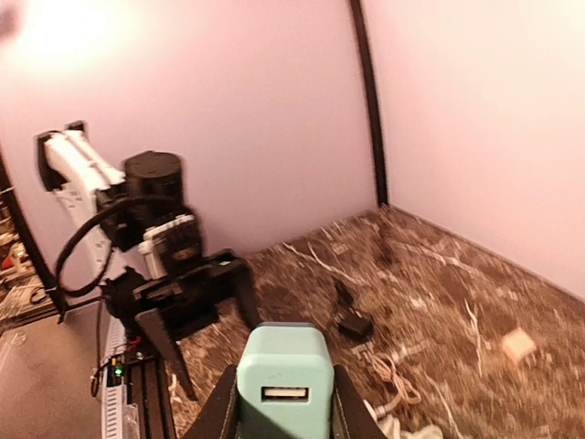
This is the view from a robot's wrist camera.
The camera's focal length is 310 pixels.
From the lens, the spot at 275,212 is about eighty-seven centimetres away.
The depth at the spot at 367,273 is sixty-four centimetres.
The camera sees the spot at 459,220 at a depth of seventy-one centimetres.
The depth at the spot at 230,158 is seventy-seven centimetres.
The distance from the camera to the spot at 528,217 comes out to fifty-one centimetres.
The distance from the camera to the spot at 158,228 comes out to twenty centimetres.
